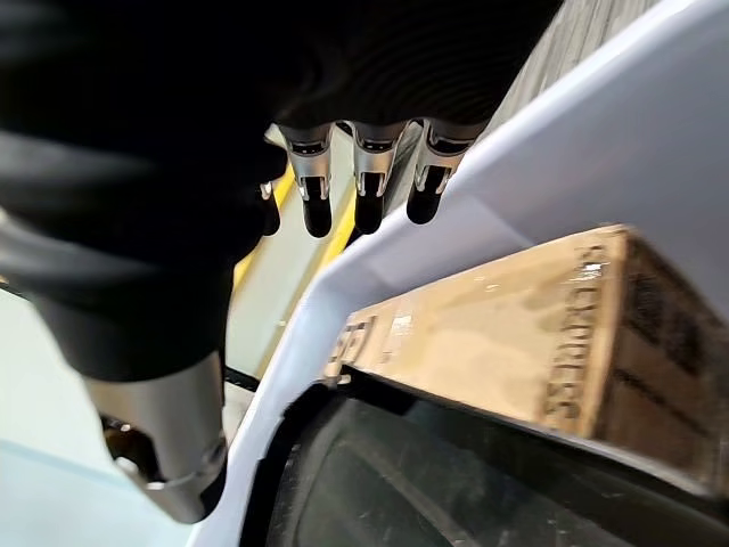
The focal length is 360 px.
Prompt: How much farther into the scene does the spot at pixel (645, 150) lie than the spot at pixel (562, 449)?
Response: Seen from the camera, the spot at pixel (645, 150) lies further off than the spot at pixel (562, 449) by about 28mm.

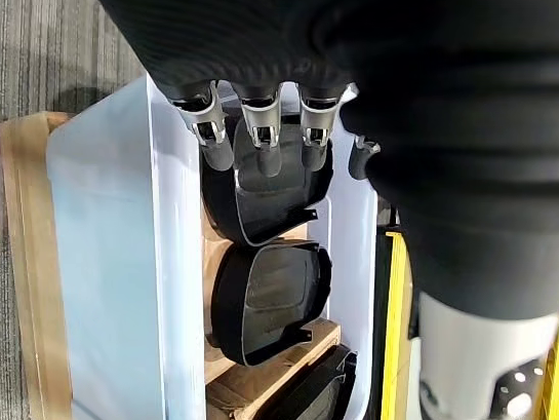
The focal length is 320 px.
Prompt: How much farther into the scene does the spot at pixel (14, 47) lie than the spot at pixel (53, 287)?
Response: Seen from the camera, the spot at pixel (14, 47) lies further off than the spot at pixel (53, 287) by about 82mm.

